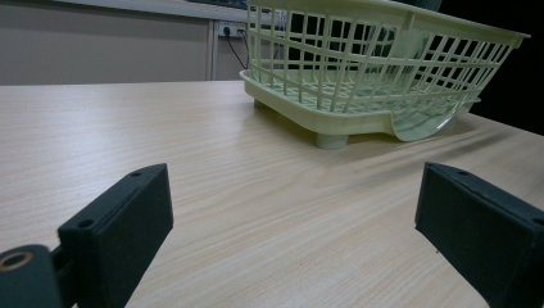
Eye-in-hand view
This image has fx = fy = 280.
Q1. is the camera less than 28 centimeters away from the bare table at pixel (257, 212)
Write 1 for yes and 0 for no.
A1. 1

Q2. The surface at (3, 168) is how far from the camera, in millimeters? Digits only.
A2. 226

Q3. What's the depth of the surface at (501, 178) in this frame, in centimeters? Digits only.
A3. 33.5

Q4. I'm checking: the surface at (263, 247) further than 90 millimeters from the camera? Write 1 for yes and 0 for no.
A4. 1

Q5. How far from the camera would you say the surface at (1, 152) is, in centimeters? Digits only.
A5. 24.5

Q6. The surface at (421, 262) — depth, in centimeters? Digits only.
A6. 19.5

